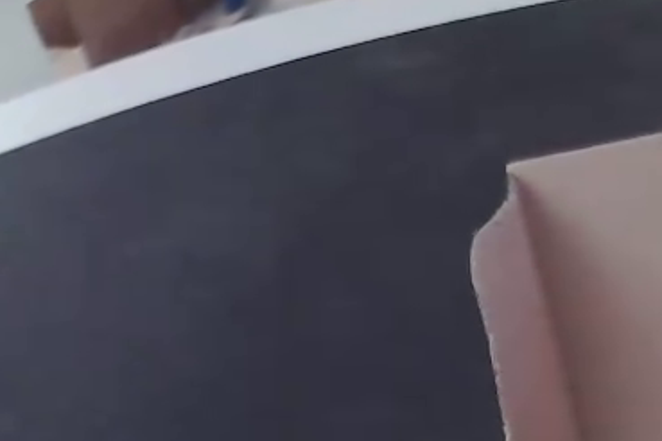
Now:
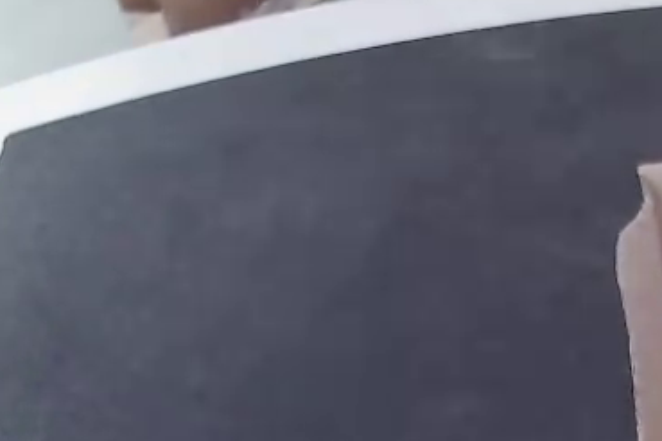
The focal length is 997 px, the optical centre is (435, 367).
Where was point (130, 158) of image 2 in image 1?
[44, 195]
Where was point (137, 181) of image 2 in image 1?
[51, 218]
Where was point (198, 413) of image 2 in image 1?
out of view
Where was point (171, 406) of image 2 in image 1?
[90, 437]
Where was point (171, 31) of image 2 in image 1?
[91, 63]
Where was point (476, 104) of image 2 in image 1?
[378, 114]
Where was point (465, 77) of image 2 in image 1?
[367, 88]
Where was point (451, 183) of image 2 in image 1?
[354, 195]
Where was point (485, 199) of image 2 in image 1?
[387, 208]
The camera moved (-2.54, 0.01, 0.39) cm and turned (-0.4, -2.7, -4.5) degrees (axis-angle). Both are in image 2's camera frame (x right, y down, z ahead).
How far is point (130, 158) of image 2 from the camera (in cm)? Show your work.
Match in image 1: (44, 195)
Lens distortion: too large to triangulate
Depth ≈ 75.5 cm
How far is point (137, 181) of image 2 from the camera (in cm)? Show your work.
Match in image 1: (51, 218)
Lens distortion: too large to triangulate
Depth ≈ 72.5 cm
